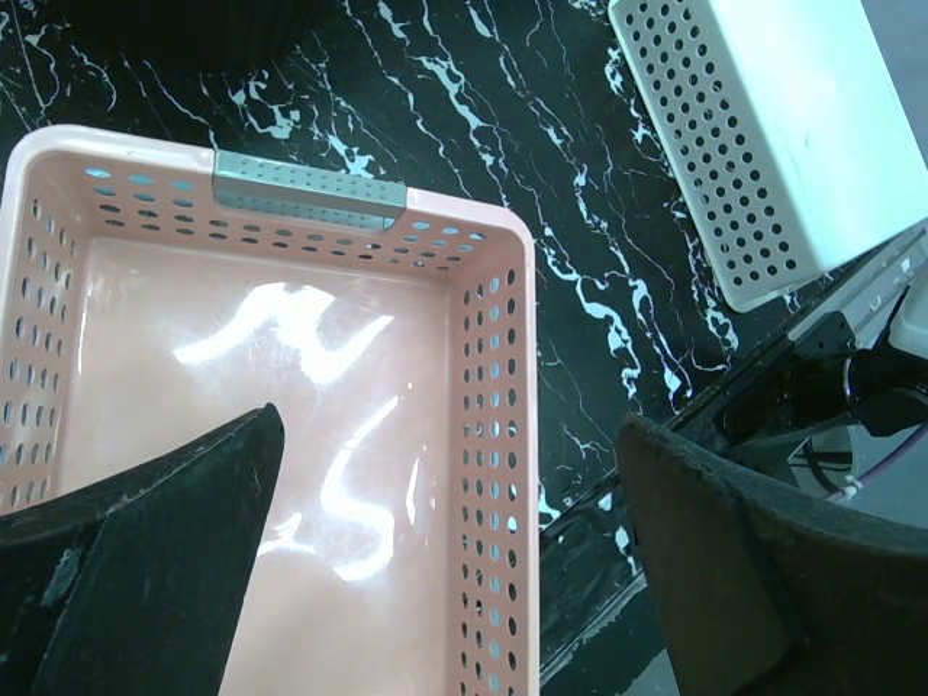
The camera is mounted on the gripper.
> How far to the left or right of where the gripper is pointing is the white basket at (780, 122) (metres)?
0.243 metres right
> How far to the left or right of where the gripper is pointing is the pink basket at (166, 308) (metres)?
0.143 metres left
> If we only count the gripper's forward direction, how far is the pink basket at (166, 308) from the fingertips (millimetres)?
116 millimetres
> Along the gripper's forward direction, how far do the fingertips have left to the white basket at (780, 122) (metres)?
0.320 metres
